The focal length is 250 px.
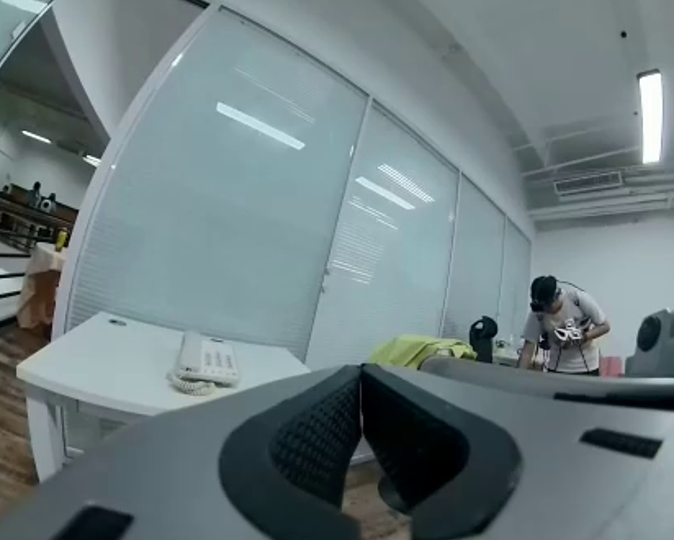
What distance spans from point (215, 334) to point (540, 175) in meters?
4.050

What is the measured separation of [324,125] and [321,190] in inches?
14.94

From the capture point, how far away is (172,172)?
2.794ft

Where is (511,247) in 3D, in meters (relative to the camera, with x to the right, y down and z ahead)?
(2.011, -0.213, 2.466)

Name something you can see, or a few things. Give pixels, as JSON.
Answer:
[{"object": "person", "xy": [565, 328]}]

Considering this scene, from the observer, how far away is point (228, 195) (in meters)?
0.978

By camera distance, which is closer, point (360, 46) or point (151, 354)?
point (151, 354)

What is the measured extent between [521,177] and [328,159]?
10.115 feet

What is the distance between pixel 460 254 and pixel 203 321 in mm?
1822

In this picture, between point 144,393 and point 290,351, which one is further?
point 290,351

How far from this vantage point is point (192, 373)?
0.514m

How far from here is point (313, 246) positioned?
1193 mm

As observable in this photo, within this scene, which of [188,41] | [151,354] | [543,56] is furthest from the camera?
[543,56]

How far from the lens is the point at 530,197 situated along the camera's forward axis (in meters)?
2.892

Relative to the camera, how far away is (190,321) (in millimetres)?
925

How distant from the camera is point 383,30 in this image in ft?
4.570

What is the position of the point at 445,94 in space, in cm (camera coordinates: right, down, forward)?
(99.3, -160.1, 179.2)

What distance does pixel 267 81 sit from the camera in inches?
39.81
